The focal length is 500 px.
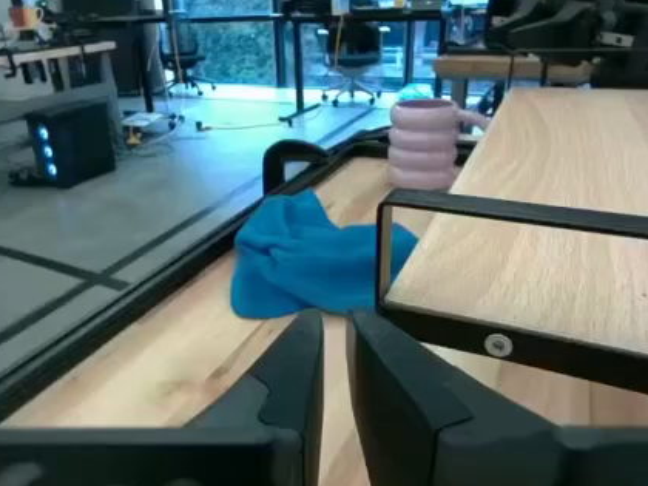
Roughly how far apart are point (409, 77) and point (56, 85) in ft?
10.210

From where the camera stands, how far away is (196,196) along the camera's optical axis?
3.001 metres

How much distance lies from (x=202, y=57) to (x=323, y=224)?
5.125 metres

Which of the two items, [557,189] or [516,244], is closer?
[516,244]

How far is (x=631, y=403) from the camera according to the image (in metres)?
0.312

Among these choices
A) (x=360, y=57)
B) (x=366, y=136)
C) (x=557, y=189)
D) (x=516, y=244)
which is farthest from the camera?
(x=360, y=57)

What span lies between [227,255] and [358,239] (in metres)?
0.134

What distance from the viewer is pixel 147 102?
4.717 metres

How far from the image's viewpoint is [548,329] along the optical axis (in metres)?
0.142

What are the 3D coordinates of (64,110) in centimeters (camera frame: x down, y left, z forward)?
(-85.2, 167.0, 306.5)

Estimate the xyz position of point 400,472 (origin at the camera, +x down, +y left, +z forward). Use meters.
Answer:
(0.033, -0.011, 0.071)

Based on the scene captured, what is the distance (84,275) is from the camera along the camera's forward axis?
219.5cm

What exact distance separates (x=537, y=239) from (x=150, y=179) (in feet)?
11.130

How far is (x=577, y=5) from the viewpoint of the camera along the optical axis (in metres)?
0.514

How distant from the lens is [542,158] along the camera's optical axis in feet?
0.935

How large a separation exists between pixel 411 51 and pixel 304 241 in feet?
15.411

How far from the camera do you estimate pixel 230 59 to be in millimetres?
5122

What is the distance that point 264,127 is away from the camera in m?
4.409

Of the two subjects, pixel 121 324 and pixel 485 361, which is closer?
pixel 485 361

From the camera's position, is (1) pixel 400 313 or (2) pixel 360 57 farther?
(2) pixel 360 57

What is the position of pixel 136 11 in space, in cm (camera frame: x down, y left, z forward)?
(-182.0, 147.7, 379.7)

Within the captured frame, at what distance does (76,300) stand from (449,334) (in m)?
2.178

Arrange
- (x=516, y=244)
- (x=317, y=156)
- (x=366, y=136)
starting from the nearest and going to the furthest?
(x=516, y=244), (x=317, y=156), (x=366, y=136)
